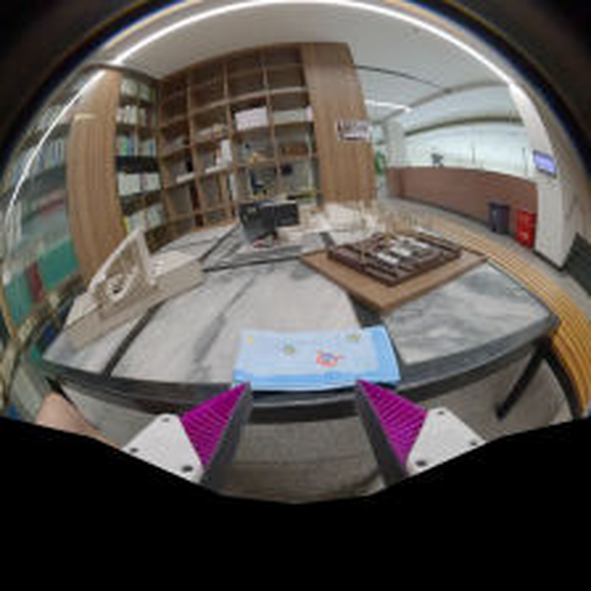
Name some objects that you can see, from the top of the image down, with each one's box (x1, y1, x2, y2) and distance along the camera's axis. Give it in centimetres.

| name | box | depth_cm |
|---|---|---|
| black box | [240, 201, 277, 243] | 104.5 |
| black box | [272, 201, 298, 227] | 90.3 |
| brown architectural model | [327, 203, 462, 288] | 62.9 |
| white architectural model | [63, 227, 203, 348] | 57.1 |
| light blue folded cloth | [232, 327, 401, 390] | 35.3 |

